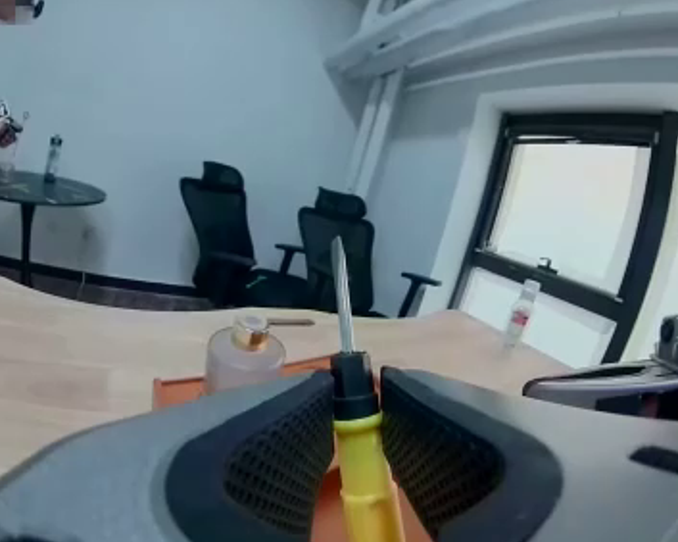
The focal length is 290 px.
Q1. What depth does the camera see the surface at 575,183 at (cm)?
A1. 117.6 cm

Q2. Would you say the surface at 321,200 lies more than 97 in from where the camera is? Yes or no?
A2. no

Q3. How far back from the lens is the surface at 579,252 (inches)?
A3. 46.1 in

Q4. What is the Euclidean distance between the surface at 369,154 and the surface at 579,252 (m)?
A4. 1.359 m

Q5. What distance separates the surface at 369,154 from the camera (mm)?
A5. 1815 mm

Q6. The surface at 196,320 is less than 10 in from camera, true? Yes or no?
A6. no

